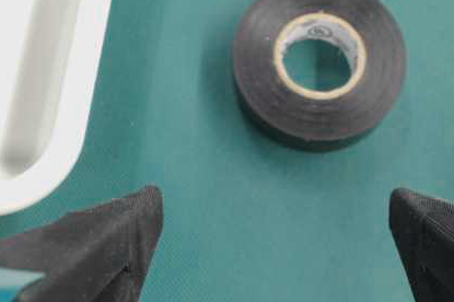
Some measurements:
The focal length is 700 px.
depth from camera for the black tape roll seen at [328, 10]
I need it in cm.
28.2
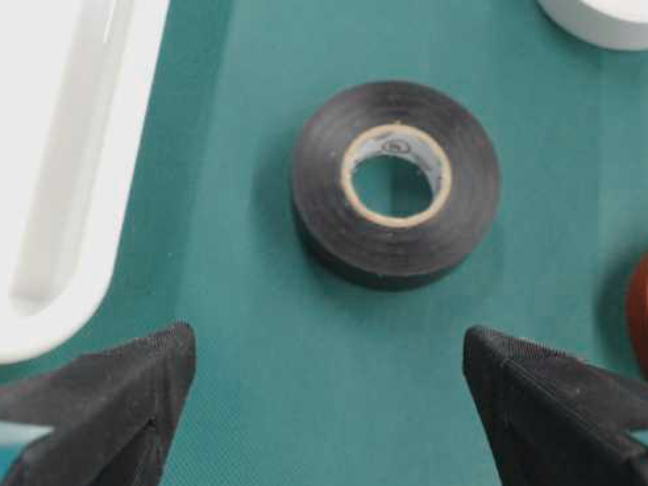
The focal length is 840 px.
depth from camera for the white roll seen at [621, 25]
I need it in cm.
30.1
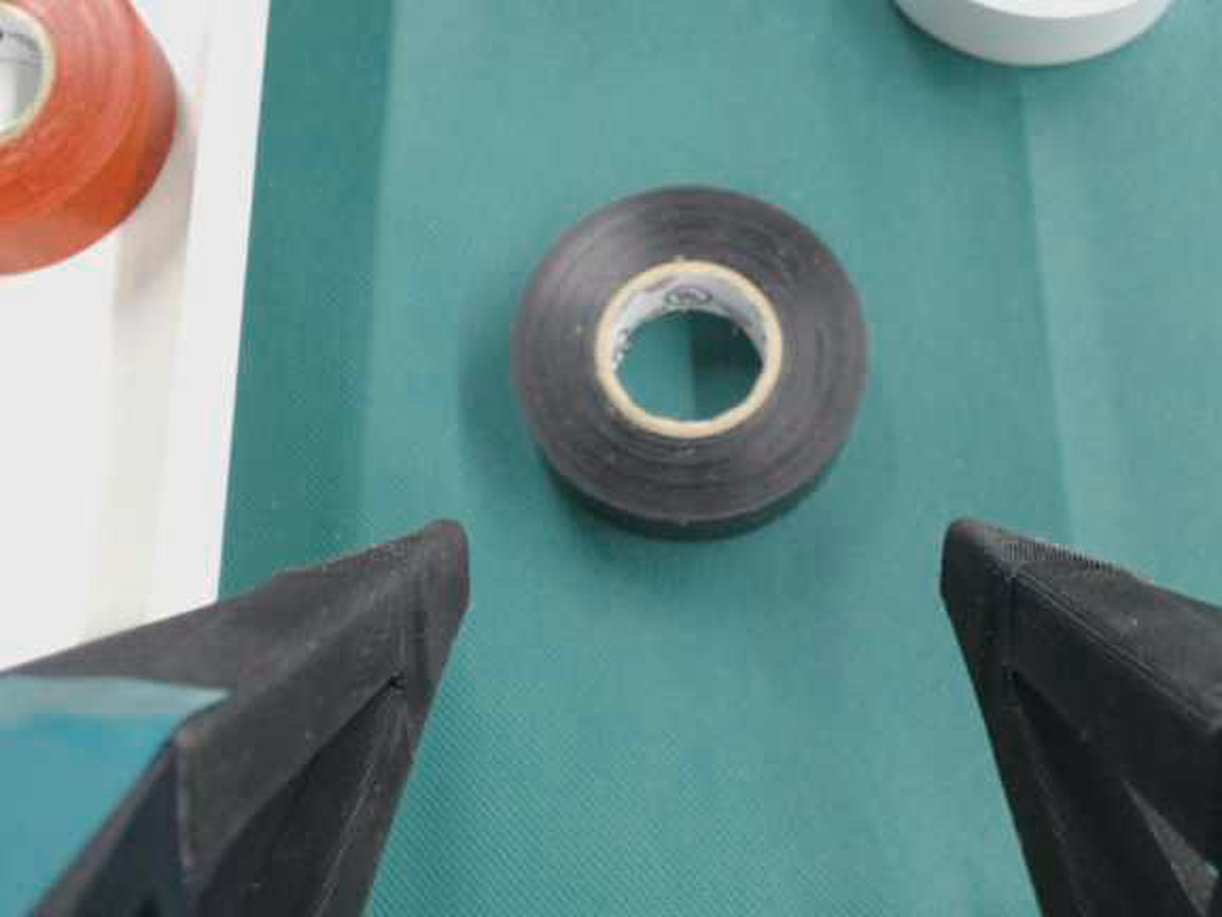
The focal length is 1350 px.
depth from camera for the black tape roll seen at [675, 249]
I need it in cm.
26.9
